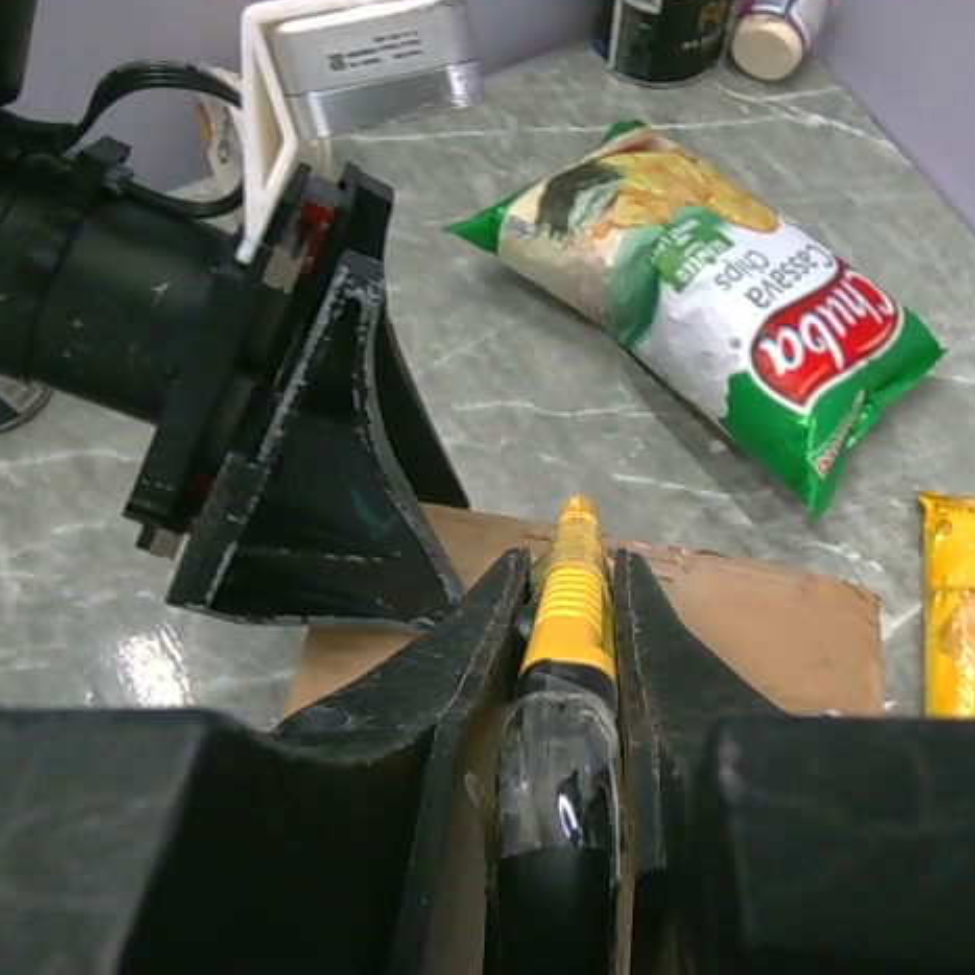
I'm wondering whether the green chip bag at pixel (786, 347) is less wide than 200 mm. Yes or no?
Yes.
